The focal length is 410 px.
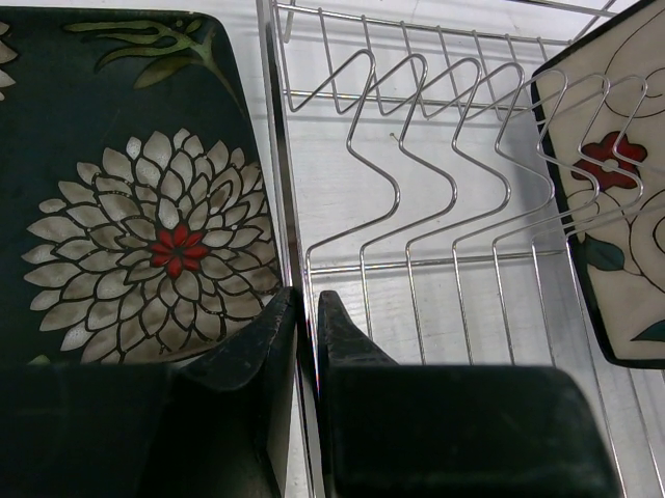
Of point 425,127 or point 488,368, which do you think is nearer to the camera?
point 488,368

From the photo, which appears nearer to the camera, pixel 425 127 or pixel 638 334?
pixel 638 334

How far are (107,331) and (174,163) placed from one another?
3.82 inches

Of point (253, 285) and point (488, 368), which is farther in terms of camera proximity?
point (253, 285)

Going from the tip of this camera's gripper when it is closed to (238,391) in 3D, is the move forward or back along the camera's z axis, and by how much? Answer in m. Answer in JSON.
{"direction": "back", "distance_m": 0.105}

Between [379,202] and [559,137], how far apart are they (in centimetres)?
13.5

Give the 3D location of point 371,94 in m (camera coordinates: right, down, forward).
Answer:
(0.033, -0.113, 0.291)

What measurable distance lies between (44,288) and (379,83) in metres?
0.245

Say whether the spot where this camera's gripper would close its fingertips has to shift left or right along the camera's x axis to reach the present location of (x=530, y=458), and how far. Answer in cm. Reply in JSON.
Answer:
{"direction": "right", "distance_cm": 2.0}

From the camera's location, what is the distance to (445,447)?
30mm

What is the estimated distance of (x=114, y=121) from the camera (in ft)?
0.740

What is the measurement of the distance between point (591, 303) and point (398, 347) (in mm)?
134

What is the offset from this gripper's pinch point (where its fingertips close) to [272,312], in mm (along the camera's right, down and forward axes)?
(-9, 0, -34)

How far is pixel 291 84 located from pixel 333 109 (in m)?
0.032

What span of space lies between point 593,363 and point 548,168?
14.5 centimetres

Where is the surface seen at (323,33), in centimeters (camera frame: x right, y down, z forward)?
(-0.1, -15.7, 29.0)

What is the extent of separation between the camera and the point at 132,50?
0.756 ft

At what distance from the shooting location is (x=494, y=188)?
0.992 ft

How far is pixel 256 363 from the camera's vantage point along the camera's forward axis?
7.9 cm

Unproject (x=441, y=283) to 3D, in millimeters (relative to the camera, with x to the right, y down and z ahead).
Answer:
(77, 21, 271)

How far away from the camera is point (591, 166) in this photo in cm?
26.5

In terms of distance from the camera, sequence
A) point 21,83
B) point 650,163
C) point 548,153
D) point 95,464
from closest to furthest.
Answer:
1. point 95,464
2. point 21,83
3. point 650,163
4. point 548,153

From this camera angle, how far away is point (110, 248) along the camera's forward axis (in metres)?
0.211

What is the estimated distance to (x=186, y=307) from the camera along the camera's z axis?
0.690 feet

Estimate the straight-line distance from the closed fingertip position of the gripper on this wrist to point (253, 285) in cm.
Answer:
7.4

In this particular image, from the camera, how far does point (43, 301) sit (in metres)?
0.196

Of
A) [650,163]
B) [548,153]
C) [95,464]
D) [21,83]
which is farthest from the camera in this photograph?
[548,153]
